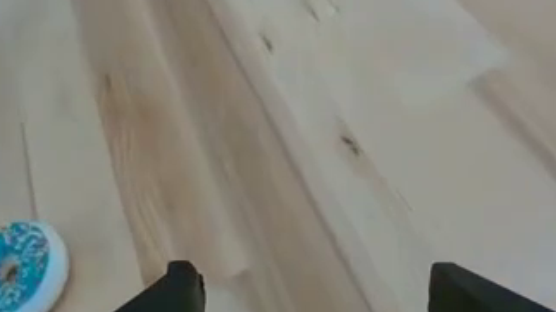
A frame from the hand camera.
Question: Check the distance from my fingertips to the small white donut at (16, 268). Report lengths in centimeters. Just the number.
Answer: 17.2

